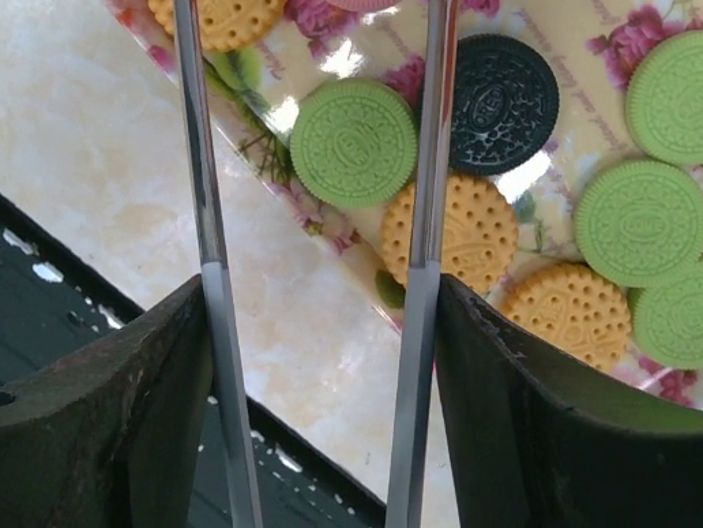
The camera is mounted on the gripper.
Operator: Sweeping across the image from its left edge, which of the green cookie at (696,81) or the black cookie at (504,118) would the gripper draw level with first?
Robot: The black cookie.
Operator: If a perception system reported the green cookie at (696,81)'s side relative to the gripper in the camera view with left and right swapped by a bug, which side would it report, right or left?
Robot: Left.
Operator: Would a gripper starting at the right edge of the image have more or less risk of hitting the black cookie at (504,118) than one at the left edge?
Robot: More.
